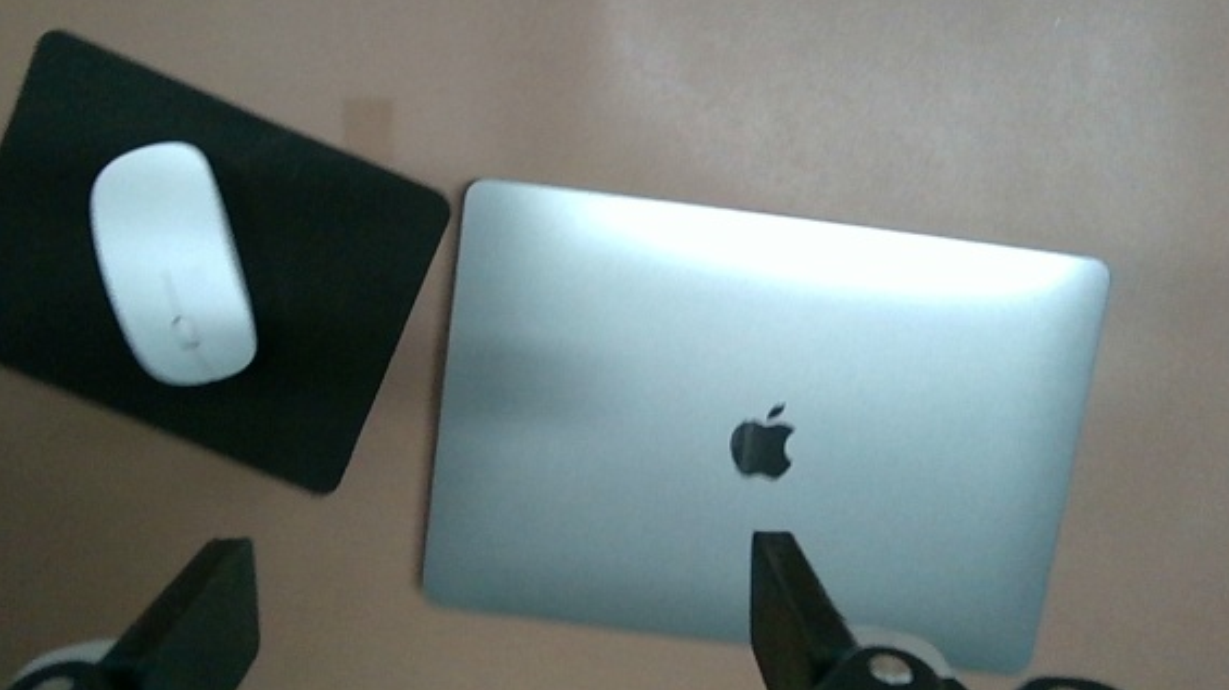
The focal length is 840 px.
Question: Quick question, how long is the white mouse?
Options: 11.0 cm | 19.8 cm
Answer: 11.0 cm

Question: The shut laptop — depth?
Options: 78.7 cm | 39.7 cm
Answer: 39.7 cm

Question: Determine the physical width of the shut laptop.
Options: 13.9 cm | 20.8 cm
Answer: 20.8 cm

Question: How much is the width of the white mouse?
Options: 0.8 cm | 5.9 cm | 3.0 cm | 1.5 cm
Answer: 5.9 cm

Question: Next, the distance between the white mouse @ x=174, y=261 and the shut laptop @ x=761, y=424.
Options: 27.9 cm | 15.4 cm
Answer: 27.9 cm

